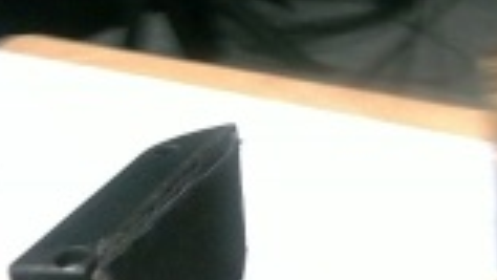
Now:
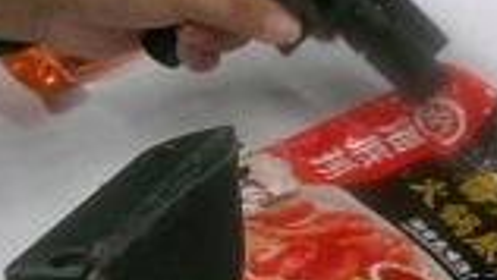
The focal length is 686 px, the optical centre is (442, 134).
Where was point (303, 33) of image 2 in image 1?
out of view
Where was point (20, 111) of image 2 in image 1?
out of view
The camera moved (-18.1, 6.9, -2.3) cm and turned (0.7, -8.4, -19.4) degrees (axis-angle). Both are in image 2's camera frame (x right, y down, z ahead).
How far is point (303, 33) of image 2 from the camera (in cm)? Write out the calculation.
In image 1: out of view, so can't triangulate
Depth by eye ≈ 32.6 cm
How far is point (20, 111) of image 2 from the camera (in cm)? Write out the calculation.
In image 1: out of view, so can't triangulate
Depth by eye ≈ 38.5 cm
